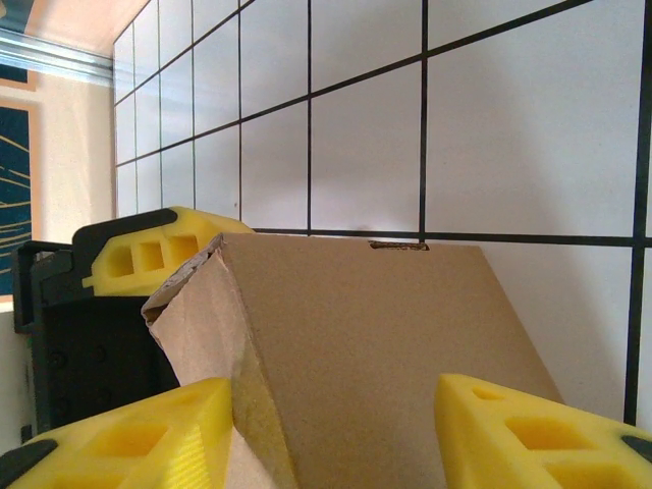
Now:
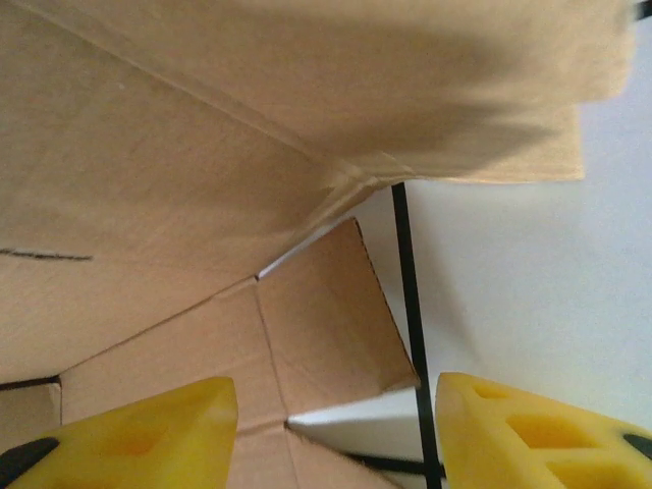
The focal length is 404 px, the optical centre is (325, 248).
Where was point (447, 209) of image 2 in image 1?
[444, 112]
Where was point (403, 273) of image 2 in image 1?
[421, 144]
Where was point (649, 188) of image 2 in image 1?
[525, 104]
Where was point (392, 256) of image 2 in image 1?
[417, 135]
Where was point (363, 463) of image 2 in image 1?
[393, 234]
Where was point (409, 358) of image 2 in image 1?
[418, 185]
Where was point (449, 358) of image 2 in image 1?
[435, 184]
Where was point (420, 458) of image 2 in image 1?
[417, 230]
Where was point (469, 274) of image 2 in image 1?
[448, 144]
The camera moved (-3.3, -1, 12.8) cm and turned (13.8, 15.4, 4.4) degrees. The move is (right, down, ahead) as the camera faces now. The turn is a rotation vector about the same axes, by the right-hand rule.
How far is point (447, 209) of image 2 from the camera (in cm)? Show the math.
In image 1: (444, 112)
Lens distortion: small
Without the rotation = (444, 112) rotated by (-13.8, -15.4, -4.4) degrees = (323, 214)
Parallax in x = 323 − 447 = -124 px
Pixels from centre = 323 − 325 = -2 px
Depth = (focal length × move right − pixels from centre × move ahead) / parallax = (404 × (-3.3) − (-2) × 12.8) / (-124) = (-1333.2 − (-25.6)) / (-124) = -1307.6 / (-124) = 10.5 cm
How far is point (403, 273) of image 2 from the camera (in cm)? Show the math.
In image 1: (421, 144)
Lens distortion: small
Without the rotation = (421, 144) rotated by (-13.8, -15.4, -4.4) degrees = (305, 243)
Parallax in x = 305 − 403 = -98 px
Pixels from centre = 305 − 325 = -20 px
Depth = (focal length × move right − pixels from centre × move ahead) / parallax = (404 × (-3.3) − (-20) × 12.8) / (-98) = (-1333.2 − (-256)) / (-98) = -1077.2 / (-98) = 11.0 cm
